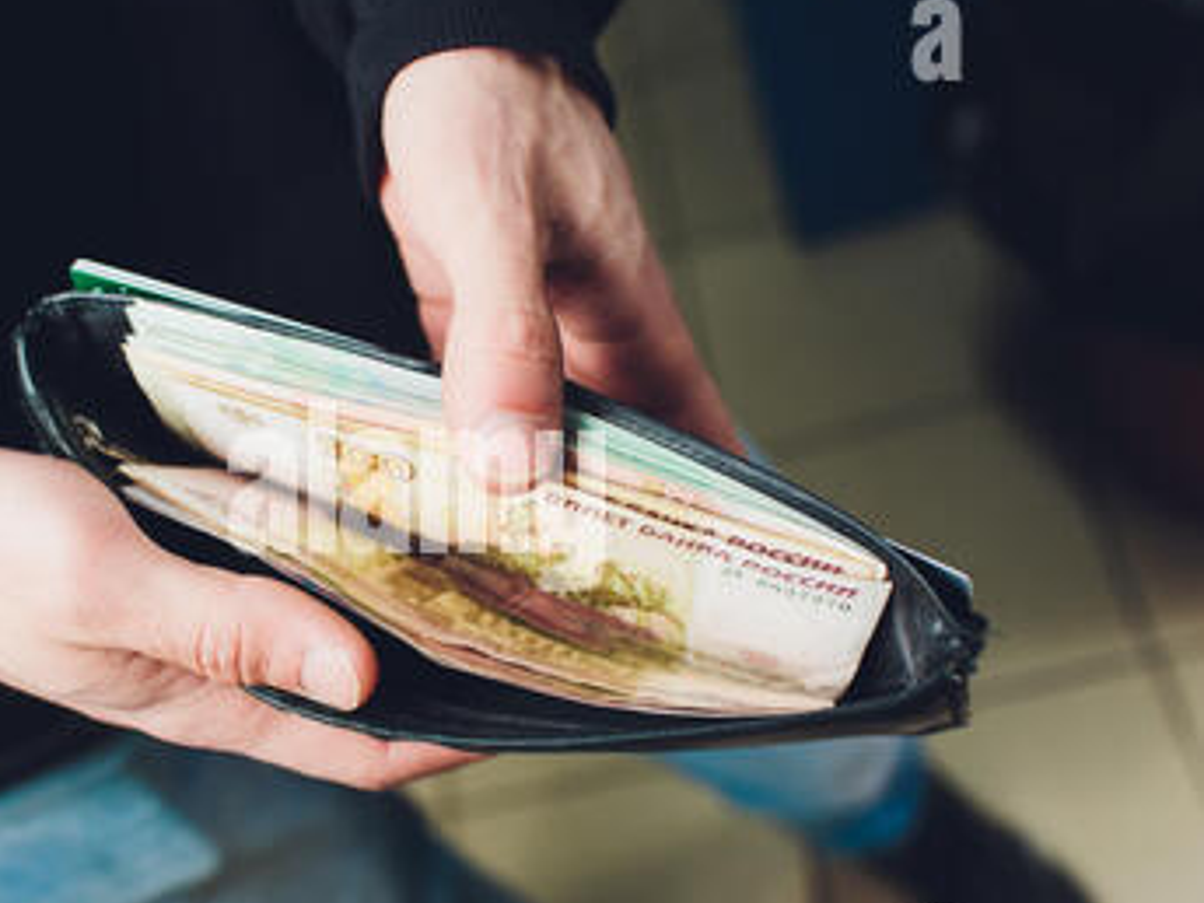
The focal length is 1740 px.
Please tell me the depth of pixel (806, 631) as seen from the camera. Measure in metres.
Pixel (806, 631) is at a depth of 0.328 metres.

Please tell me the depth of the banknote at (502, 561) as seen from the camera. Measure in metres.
The banknote at (502, 561) is at a depth of 0.338 metres.

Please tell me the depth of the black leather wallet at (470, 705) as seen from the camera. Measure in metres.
The black leather wallet at (470, 705) is at a depth of 0.351 metres.

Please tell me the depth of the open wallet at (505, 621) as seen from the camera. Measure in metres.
The open wallet at (505, 621) is at a depth of 0.351 metres.

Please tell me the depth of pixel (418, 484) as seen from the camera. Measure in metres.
Pixel (418, 484) is at a depth of 0.329 metres.

